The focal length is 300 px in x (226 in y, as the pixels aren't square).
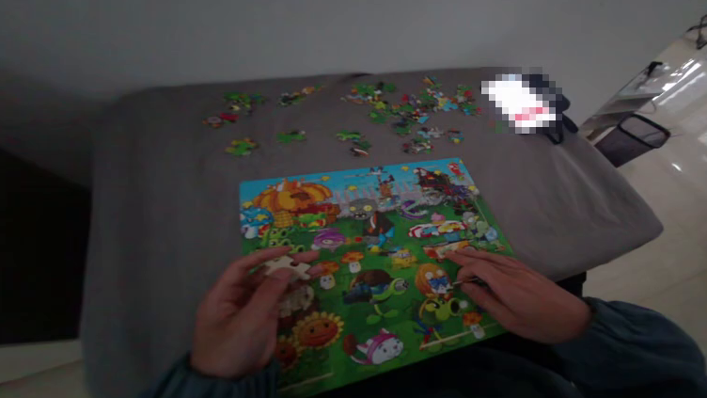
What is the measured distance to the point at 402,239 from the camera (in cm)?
36.9

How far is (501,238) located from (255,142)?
1.228 ft

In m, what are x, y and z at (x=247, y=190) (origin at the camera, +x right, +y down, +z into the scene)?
(-0.124, -0.015, 0.419)

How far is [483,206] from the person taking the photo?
388 mm

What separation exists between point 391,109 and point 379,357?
1.462 ft

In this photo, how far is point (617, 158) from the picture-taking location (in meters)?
1.210

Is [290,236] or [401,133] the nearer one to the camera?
[290,236]

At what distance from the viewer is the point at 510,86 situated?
50.5 centimetres

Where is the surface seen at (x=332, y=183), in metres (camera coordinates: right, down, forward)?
(-0.024, -0.028, 0.423)

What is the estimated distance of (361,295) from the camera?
338 mm

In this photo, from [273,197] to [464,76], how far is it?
1.482ft

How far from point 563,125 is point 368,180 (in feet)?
1.219

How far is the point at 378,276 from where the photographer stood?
1.139 feet

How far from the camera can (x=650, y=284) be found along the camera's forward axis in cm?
102.2

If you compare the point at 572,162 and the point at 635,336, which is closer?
the point at 635,336

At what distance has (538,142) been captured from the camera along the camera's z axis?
17.65 inches

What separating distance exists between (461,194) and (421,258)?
130 mm

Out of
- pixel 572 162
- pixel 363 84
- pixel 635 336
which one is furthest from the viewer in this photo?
pixel 363 84

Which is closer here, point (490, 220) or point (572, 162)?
point (490, 220)

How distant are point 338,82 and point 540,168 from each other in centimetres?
39.1

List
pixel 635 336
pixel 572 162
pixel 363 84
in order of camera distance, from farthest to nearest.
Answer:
1. pixel 363 84
2. pixel 572 162
3. pixel 635 336

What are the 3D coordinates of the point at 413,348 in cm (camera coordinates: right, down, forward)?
(6.0, 19.6, 30.2)

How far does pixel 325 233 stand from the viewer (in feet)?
1.247
